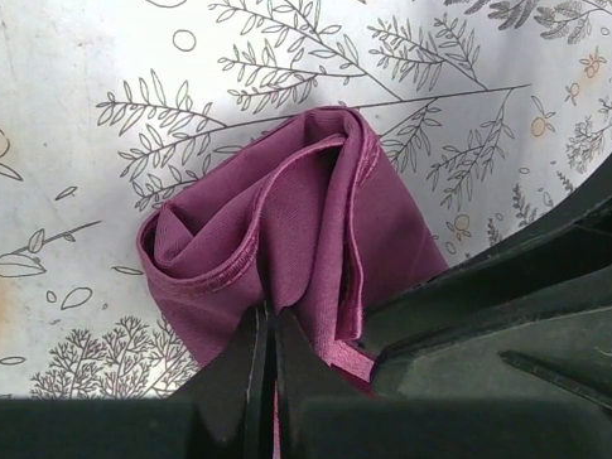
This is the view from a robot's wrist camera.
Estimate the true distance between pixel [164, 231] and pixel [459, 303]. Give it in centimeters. 9.1 cm
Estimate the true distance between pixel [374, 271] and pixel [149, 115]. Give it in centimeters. 8.3 cm
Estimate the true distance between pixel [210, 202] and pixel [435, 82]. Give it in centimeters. 9.8 cm
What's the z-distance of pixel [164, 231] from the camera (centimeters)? 14.2 cm
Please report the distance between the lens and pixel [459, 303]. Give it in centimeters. 16.8 cm
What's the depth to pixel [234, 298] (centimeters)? 13.6 cm
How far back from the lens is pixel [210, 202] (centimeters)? 14.7 cm
